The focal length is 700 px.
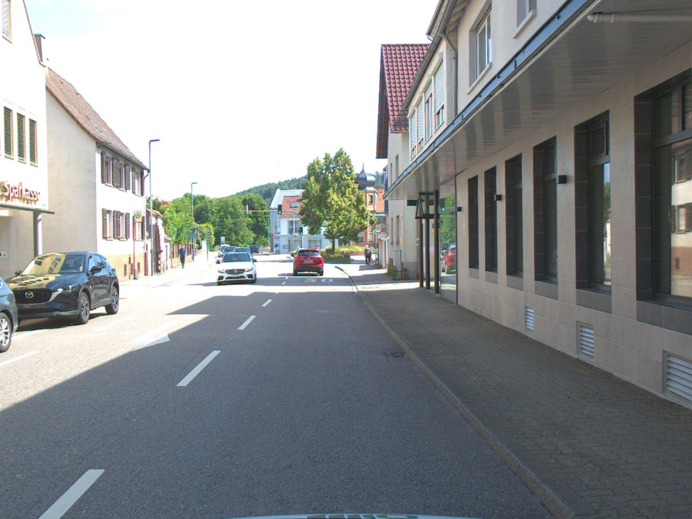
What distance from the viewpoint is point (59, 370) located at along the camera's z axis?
29.6 ft

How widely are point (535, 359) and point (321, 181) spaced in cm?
6568

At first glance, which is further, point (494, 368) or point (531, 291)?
point (531, 291)

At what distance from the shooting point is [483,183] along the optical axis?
14.9 metres

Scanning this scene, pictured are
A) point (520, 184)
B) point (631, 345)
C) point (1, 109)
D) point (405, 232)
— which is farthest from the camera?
point (405, 232)

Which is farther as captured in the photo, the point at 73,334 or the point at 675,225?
the point at 73,334

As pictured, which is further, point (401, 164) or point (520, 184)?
point (401, 164)

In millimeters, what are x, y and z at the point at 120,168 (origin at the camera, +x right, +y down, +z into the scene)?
(-11882, -4529, 36326)

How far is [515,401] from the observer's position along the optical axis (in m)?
6.79

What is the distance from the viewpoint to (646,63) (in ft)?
22.4

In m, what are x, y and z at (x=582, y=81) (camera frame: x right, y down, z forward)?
(2.49, -1.79, 7.45)

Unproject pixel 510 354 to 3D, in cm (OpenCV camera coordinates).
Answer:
(223, 122, 956)

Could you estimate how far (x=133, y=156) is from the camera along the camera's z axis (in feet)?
141

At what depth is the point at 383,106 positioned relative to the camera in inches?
1583

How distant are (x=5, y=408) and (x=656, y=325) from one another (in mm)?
6355

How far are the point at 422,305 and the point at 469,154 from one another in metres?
5.40

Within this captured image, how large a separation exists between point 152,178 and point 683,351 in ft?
134

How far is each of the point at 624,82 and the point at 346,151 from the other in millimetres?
68223

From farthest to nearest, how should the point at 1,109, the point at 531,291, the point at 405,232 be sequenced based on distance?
the point at 405,232 > the point at 1,109 > the point at 531,291

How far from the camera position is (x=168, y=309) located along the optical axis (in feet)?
64.3

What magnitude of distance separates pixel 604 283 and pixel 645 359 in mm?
1586

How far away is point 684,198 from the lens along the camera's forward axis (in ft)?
20.4

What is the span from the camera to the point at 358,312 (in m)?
18.7
